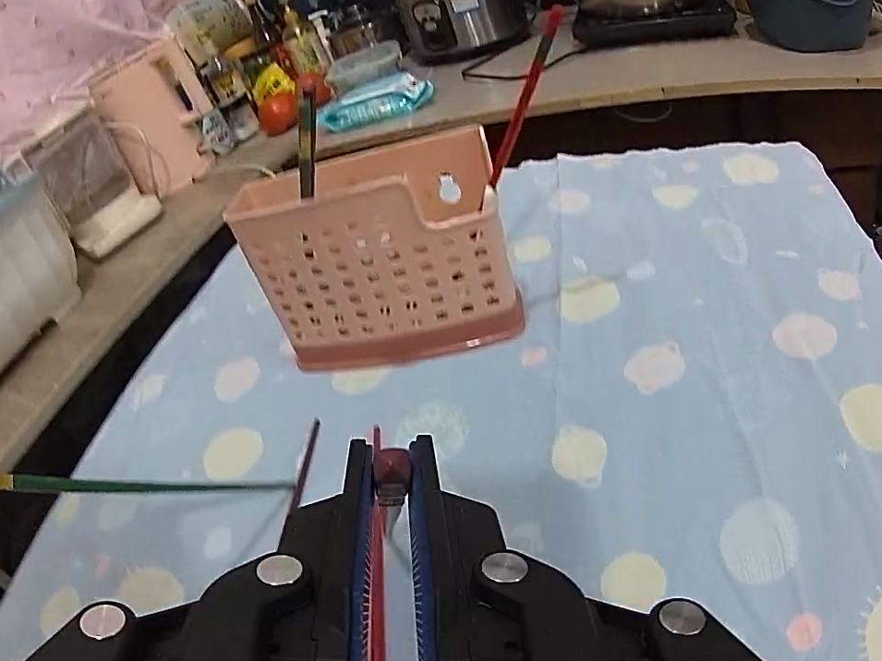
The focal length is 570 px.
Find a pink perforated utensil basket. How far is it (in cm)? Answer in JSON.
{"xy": [381, 269], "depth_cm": 39.2}
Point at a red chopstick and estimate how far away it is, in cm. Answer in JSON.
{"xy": [546, 43], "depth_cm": 31.3}
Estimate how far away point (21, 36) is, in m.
0.779
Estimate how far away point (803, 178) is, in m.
0.438
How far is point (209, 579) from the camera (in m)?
0.332
